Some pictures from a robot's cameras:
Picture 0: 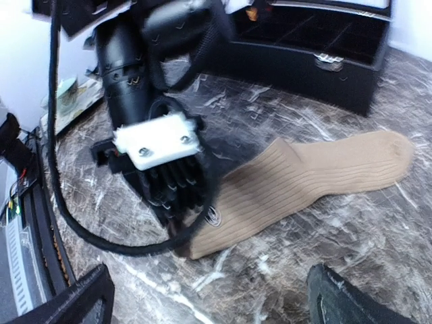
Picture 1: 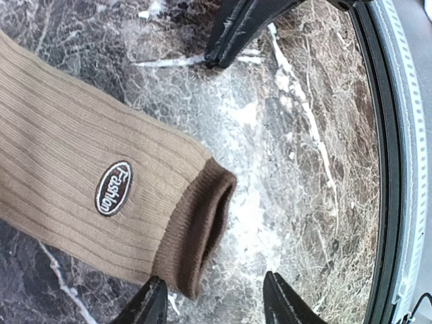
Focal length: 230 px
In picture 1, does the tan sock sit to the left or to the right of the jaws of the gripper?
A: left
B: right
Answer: A
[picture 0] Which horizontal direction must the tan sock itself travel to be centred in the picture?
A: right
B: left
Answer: B
